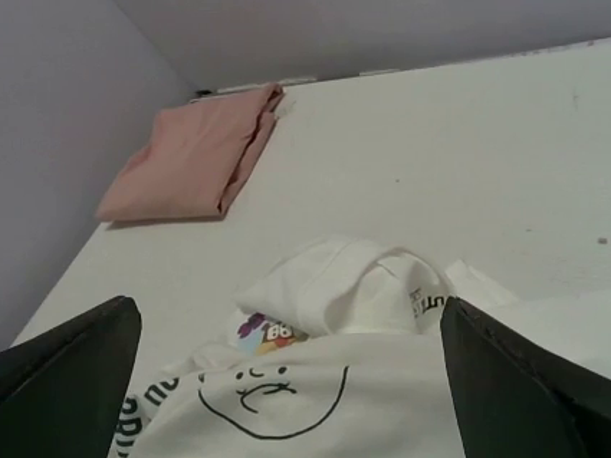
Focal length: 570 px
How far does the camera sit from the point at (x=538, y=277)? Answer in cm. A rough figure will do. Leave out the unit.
40
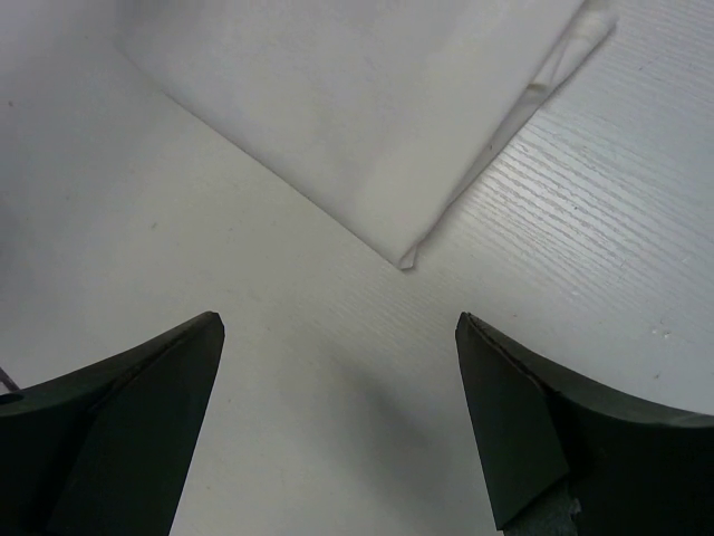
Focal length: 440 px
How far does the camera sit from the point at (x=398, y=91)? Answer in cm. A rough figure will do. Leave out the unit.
27
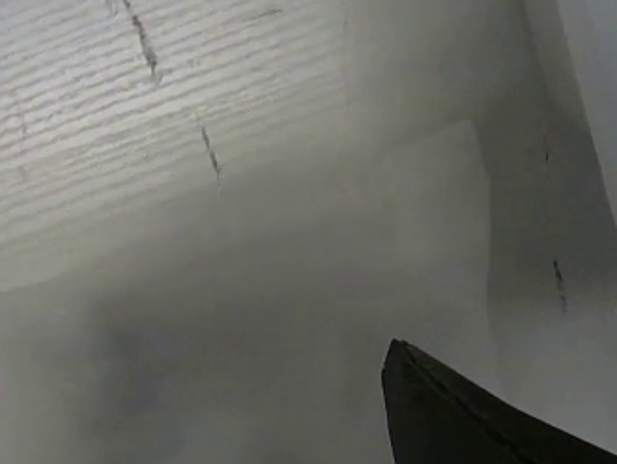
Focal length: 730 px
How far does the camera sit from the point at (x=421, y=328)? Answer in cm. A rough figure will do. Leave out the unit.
21
